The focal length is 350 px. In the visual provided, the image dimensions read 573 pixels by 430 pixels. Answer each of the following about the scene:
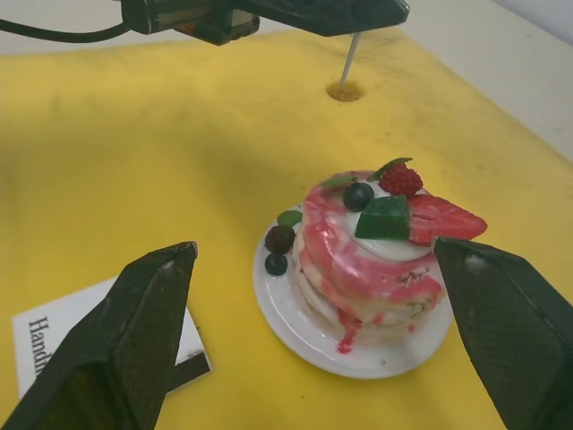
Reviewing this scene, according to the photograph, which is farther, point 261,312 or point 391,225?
point 261,312

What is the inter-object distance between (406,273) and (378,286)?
0.014 meters

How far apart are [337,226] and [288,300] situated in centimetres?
5.9

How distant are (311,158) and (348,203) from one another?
139mm

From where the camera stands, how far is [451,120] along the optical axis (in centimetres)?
36.2

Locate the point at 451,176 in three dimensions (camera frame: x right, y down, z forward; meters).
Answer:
(0.143, -0.031, 0.306)

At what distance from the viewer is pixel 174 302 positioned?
85mm

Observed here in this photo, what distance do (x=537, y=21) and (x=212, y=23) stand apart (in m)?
0.655

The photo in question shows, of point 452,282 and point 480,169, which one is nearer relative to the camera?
point 452,282

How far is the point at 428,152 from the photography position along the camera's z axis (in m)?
0.323

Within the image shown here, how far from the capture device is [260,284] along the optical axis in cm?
20.3

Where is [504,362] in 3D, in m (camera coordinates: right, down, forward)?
(0.043, 0.030, 0.069)

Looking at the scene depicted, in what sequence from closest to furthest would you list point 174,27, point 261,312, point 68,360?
point 68,360 → point 174,27 → point 261,312

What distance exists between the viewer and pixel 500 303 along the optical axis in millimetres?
71

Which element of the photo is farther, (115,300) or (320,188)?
(320,188)

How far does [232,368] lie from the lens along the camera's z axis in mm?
187

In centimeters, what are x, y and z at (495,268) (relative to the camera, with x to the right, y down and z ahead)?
(4.4, 1.2, 7.4)

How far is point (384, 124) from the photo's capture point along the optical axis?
34.4 cm

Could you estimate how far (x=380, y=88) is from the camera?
386 millimetres

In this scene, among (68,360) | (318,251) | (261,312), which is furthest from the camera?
(261,312)

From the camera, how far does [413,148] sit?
32.5 centimetres

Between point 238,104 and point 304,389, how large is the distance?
25.6cm

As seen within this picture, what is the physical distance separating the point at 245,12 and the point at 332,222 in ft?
0.328
